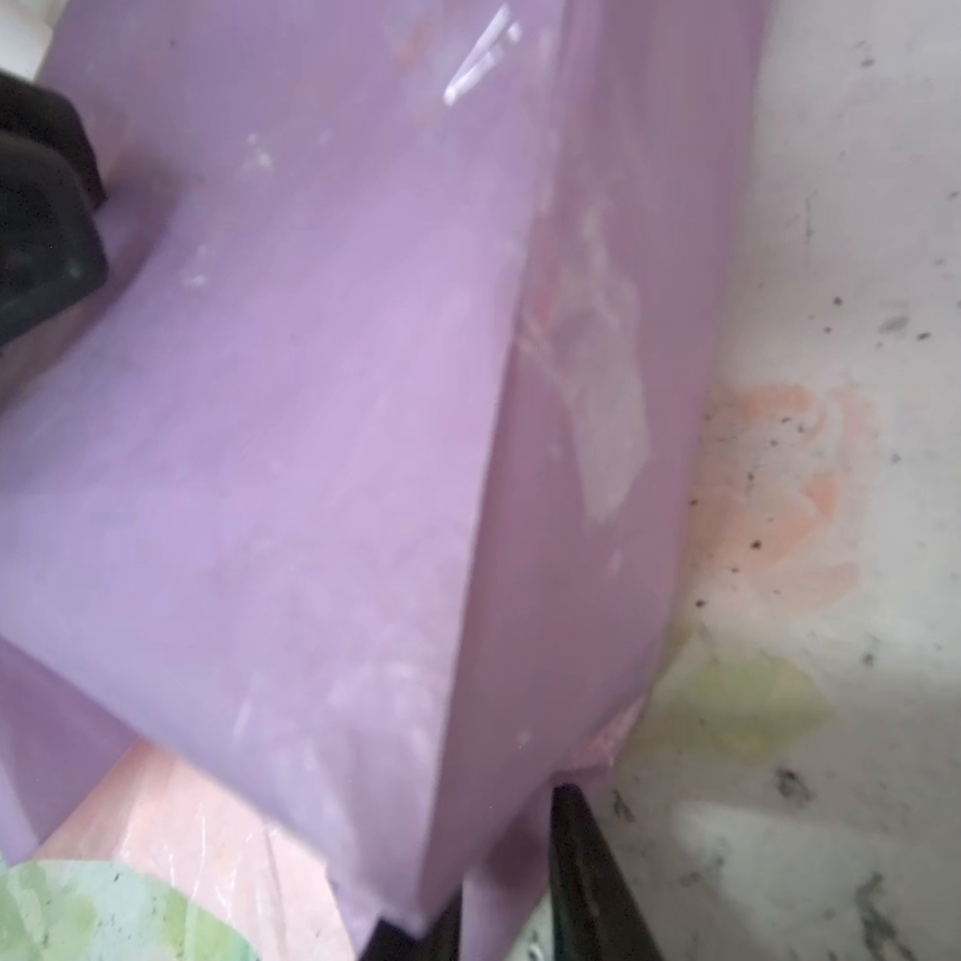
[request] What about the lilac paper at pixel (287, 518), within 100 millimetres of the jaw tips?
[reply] yes
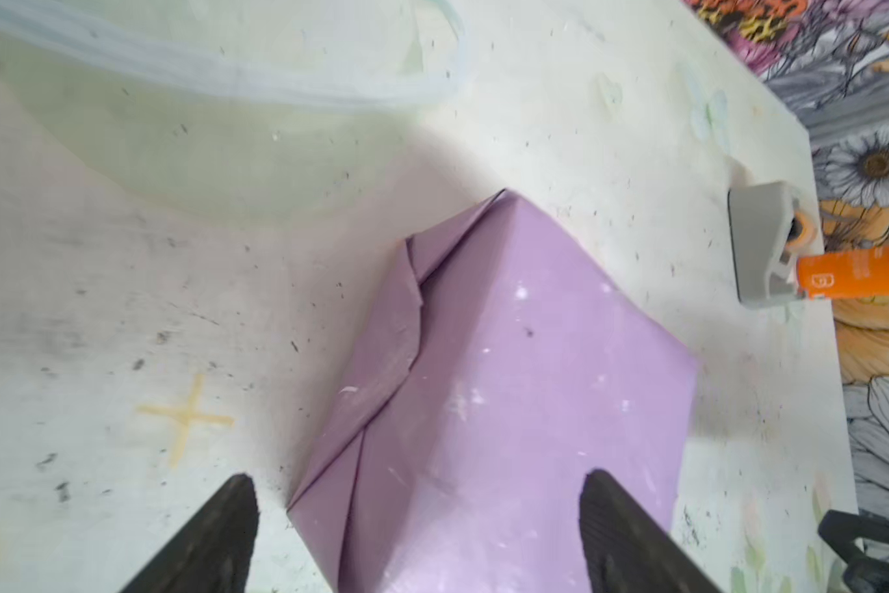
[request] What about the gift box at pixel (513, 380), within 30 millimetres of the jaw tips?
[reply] no
